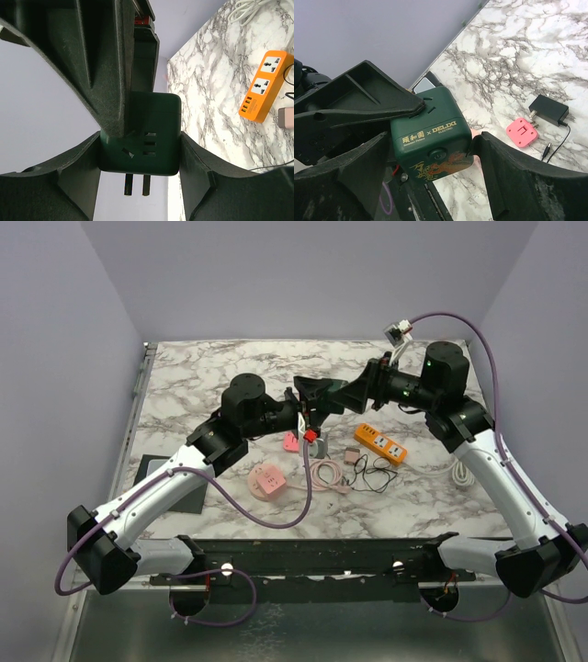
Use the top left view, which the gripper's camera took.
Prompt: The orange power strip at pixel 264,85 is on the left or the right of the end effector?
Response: Right

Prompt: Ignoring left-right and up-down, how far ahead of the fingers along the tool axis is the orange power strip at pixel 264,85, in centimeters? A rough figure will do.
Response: 22 cm

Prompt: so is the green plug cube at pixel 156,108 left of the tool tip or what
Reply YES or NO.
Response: NO

